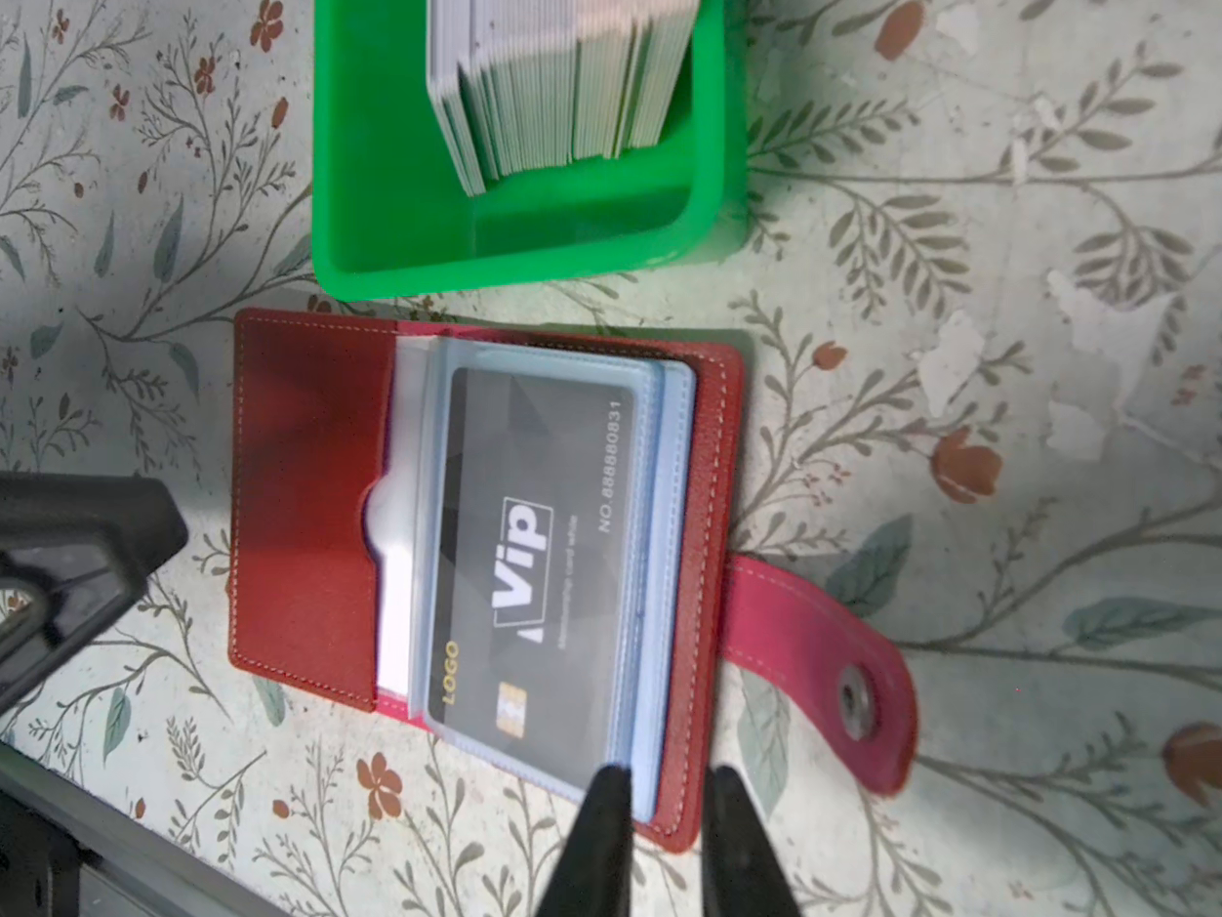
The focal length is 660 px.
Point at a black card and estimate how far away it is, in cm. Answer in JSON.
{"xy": [541, 438], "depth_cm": 15.2}
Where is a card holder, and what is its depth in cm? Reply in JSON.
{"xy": [313, 365], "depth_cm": 18.6}
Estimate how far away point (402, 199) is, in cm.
15.6
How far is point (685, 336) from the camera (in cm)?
14.9
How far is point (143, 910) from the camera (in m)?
0.252
